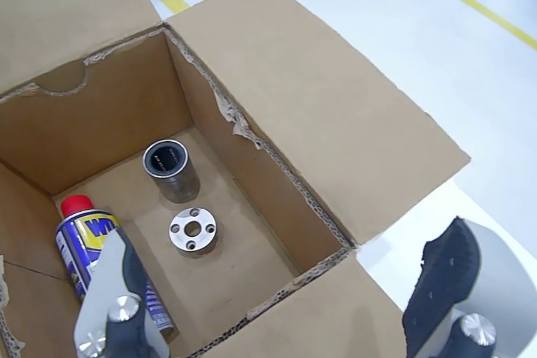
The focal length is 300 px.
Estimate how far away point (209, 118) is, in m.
0.35
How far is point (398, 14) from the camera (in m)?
1.59
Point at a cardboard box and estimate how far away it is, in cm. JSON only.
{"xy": [54, 72], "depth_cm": 28.6}
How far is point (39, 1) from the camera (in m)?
0.29
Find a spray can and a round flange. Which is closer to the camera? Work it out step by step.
Spray can: at (85, 226), depth ≈ 31.4 cm
Round flange: at (193, 228), depth ≈ 37.3 cm
Depths: 31.4 < 37.3
Closer: spray can
